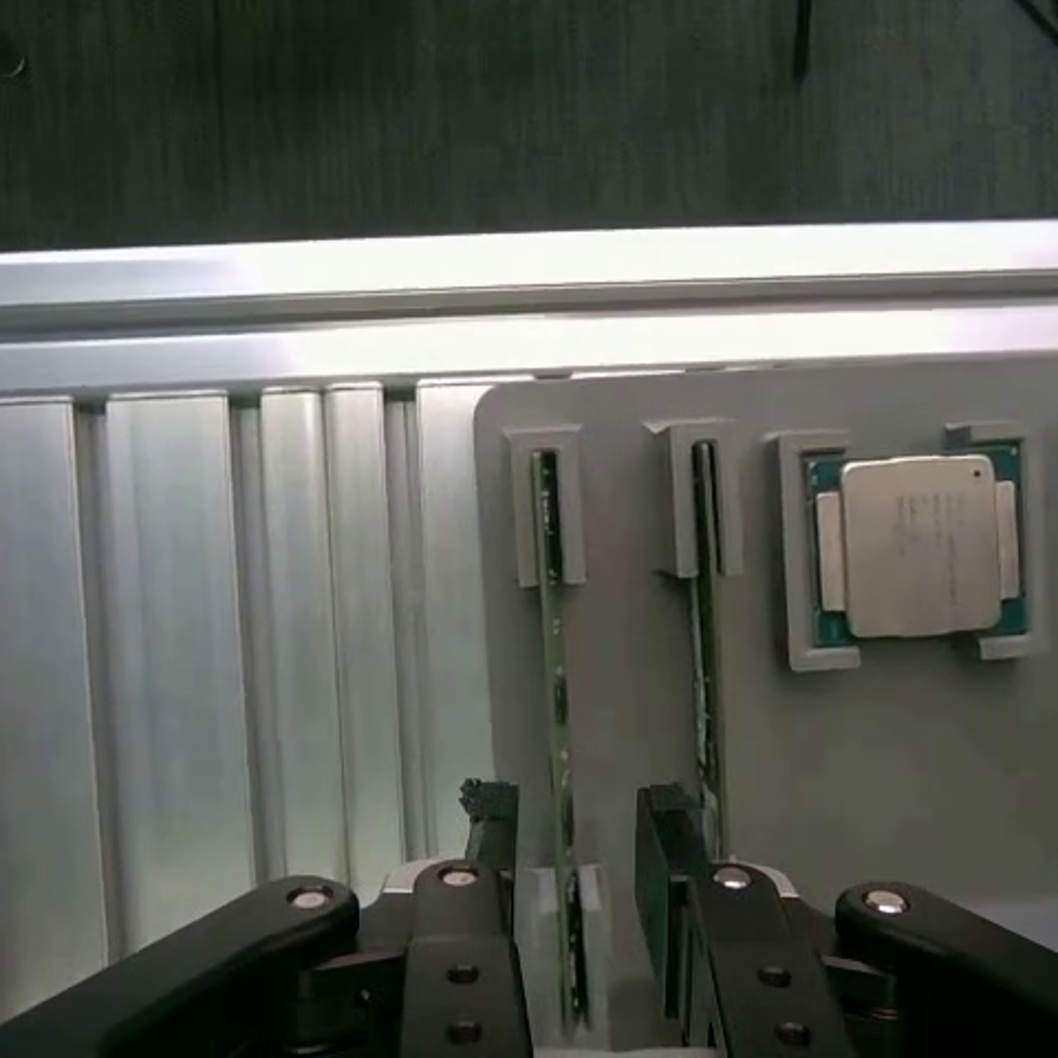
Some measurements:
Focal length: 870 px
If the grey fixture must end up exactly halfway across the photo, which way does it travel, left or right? Left
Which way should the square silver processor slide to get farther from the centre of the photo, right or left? Right
